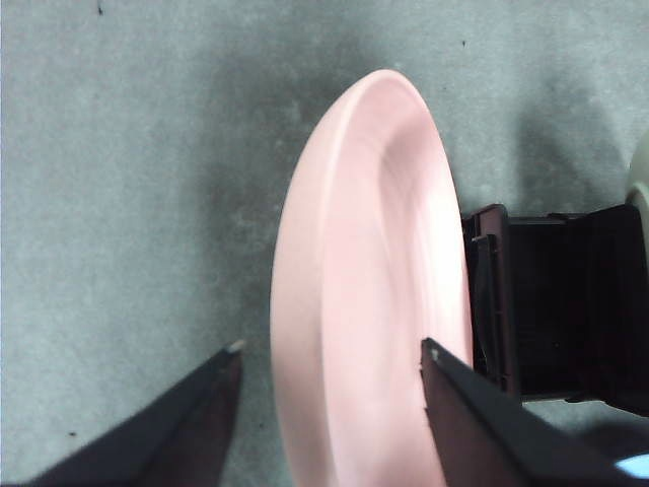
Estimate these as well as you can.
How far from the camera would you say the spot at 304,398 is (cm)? 11.8 cm
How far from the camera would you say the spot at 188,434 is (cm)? 8.7 cm
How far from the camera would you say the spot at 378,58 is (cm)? 30.9 cm
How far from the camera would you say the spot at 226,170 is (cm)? 28.3 cm
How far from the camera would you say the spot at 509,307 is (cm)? 23.5 cm
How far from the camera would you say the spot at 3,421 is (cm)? 24.7 cm
